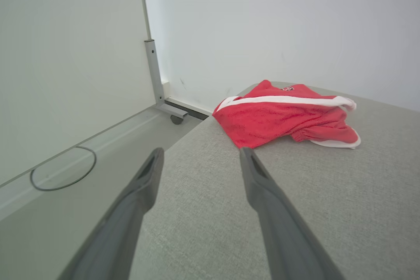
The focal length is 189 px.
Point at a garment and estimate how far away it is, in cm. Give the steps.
Location: (285, 115)
Edge pixels: (213, 114), (347, 114)
Apparent size = 347 - 213 = 134 px
True size ≈ 18.9 cm
Distance from the camera = focal length × true size / apparent size = 189 × 18.9 / 134 = 26.7 cm
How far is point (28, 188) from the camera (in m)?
0.613
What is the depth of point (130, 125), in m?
0.982
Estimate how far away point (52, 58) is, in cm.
51.9
